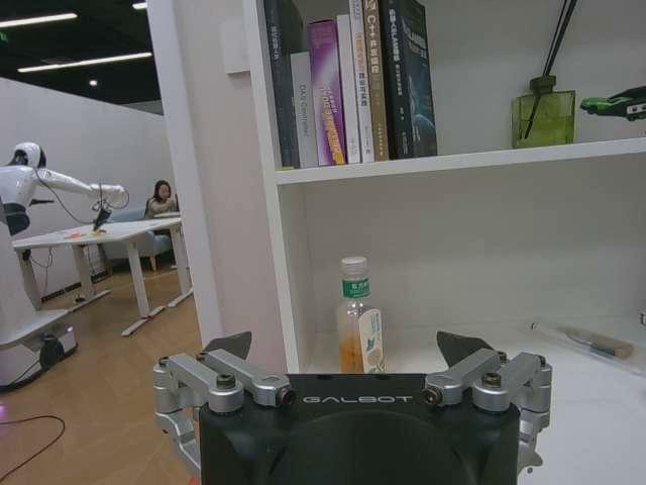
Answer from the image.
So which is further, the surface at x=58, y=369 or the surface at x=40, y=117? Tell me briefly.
The surface at x=40, y=117 is the farther one.
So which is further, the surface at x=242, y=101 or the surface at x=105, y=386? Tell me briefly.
The surface at x=105, y=386 is the farther one.
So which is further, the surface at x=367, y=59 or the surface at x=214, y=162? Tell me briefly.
The surface at x=214, y=162 is the farther one.
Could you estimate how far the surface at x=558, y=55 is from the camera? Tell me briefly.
Roughly 699 millimeters from the viewpoint.
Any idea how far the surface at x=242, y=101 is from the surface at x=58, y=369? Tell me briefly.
About 2590 millimeters, straight-line.
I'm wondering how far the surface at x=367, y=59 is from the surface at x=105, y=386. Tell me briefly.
Roughly 2400 millimeters in a straight line.
